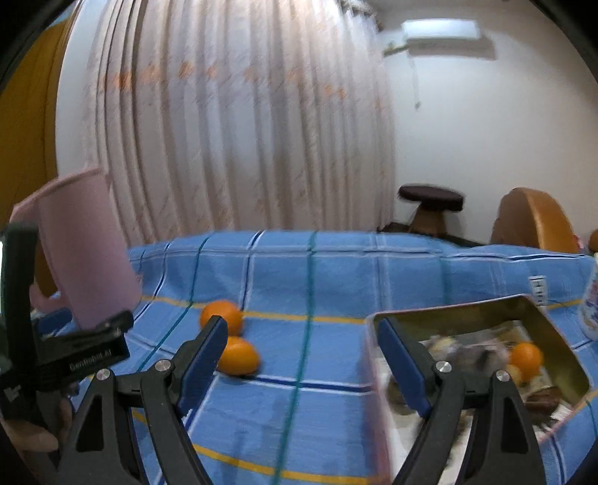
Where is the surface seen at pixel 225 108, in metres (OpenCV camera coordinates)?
(-0.366, -0.723, 0.898)

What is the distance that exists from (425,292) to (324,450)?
0.609 ft

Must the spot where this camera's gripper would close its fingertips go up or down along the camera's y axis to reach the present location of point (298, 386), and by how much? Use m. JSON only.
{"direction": "down", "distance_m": 0.071}

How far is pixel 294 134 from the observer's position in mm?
1129

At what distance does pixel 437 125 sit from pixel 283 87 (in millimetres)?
1656

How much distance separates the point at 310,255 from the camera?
26.7cm

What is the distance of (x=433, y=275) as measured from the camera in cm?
22.4

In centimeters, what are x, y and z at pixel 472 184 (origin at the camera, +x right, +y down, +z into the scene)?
(169.7, -72.1, 172.7)

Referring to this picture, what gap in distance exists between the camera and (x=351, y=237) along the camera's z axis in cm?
27.7

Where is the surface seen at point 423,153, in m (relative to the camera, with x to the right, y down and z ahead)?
(1.245, -1.056, 1.937)

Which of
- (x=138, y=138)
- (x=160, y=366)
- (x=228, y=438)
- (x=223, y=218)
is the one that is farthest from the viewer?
(x=223, y=218)

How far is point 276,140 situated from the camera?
112.5 cm

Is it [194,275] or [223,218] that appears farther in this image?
[223,218]

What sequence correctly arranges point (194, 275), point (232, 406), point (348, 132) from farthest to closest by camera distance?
point (348, 132) → point (194, 275) → point (232, 406)

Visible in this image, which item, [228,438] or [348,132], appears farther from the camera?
[348,132]

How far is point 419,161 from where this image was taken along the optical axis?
1994 mm

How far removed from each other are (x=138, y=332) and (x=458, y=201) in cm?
201.8

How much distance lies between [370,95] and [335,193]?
105.2cm

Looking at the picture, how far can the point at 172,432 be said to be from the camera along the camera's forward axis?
40 mm

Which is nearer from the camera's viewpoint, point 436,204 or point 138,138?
point 138,138

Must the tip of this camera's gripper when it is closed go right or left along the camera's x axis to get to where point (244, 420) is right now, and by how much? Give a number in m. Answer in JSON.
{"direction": "left", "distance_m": 0.045}

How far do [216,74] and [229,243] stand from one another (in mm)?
985

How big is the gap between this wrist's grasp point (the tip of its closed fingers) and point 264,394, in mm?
90

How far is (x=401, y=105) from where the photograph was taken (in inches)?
71.81

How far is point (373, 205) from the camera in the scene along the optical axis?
6.644 feet

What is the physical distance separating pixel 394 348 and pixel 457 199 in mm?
1920

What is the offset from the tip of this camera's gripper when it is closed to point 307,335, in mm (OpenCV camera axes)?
(5, 42, 91)
